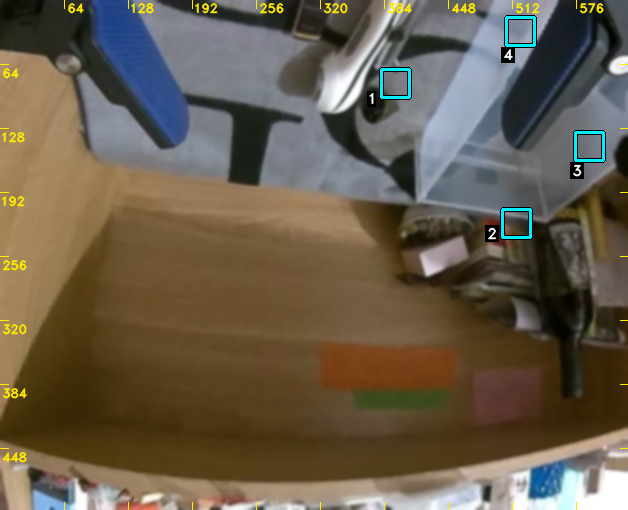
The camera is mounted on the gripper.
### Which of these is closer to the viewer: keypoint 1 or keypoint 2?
keypoint 1

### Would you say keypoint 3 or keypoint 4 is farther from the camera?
keypoint 3

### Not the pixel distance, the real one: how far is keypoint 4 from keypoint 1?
152 mm

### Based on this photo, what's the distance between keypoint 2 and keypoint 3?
203 mm

